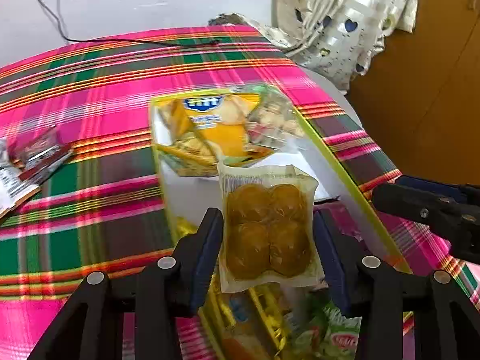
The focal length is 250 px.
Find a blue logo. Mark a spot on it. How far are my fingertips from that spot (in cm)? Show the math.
Where the fingertips would meet: pixel (265, 216), depth: about 13.1 cm
Blue logo: pixel (203, 104), depth: about 20.8 cm
Ahead = object depth - fingertip depth = 20.8 - 13.1 = 7.7 cm
Right of the fingertips: about -5.4 cm
Down from the fingertips: about -7.7 cm
Total distance = sqrt(ahead^2 + right^2 + down^2) = sqrt(7.7^2 + (-5.4)^2 + (-7.7)^2) = 12.2 cm
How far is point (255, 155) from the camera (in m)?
0.201
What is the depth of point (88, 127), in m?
0.234
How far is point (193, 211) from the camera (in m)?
0.196
